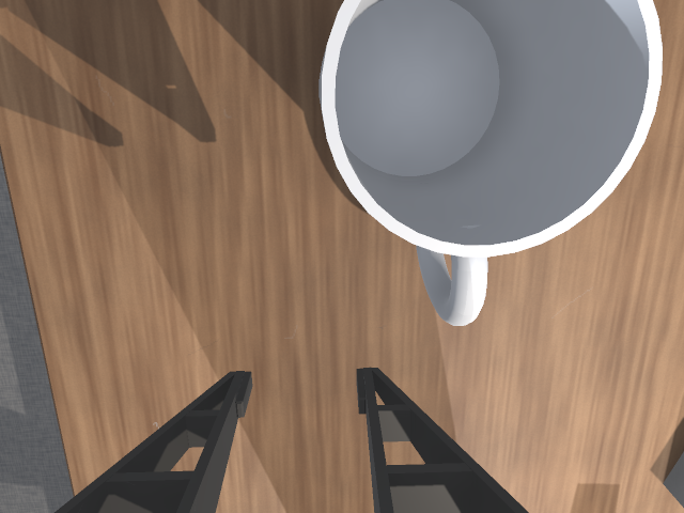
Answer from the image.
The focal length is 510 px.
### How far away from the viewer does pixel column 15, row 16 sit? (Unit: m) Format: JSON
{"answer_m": 0.196}

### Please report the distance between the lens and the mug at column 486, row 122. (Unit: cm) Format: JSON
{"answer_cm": 21.3}

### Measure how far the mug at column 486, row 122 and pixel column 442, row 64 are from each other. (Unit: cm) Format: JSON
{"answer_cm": 3.0}

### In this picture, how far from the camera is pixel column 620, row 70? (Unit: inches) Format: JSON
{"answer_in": 4.9}

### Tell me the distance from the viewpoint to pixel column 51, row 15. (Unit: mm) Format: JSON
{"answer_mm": 196}

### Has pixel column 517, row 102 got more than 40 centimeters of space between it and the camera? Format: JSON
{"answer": false}

